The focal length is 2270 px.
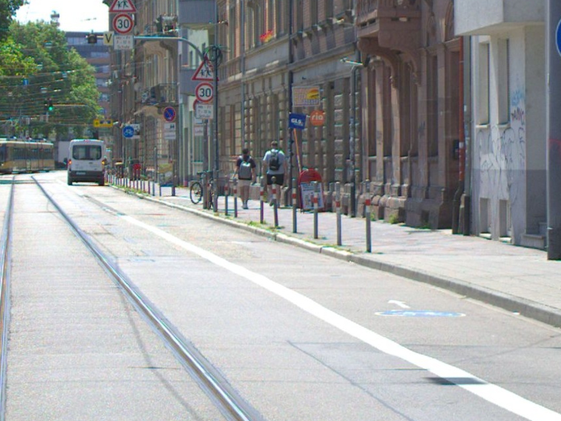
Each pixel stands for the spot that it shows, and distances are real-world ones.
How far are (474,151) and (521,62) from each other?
493cm

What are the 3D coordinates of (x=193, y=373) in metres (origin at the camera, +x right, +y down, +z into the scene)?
(-0.60, 1.12, 15.70)

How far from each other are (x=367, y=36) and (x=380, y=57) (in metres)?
2.00

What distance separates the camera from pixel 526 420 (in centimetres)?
1300

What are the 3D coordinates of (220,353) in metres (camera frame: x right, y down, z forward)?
(-0.45, 1.07, 17.02)

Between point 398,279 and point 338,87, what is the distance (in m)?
31.1

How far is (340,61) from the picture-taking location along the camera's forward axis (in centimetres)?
5947

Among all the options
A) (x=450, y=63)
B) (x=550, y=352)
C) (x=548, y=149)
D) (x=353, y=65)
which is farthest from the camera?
(x=353, y=65)

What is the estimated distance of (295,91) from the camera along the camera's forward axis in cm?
7098

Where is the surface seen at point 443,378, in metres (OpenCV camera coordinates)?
(1.10, 1.13, 15.33)

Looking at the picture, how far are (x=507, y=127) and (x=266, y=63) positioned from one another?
132 ft

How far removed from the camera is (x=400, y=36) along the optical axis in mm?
44924

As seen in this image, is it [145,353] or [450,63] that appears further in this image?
[450,63]

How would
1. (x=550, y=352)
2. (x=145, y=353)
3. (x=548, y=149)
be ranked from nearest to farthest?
(x=145, y=353), (x=550, y=352), (x=548, y=149)

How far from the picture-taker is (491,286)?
25.1 meters

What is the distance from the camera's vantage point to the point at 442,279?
27.9 meters

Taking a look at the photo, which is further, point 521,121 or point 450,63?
point 450,63

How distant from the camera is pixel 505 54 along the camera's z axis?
39292 millimetres

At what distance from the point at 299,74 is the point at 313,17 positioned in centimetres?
333

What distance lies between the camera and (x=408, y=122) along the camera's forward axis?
163 feet

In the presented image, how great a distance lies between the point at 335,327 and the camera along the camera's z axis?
20.1 m

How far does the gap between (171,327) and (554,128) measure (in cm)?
1694

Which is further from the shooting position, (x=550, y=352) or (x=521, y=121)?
(x=521, y=121)
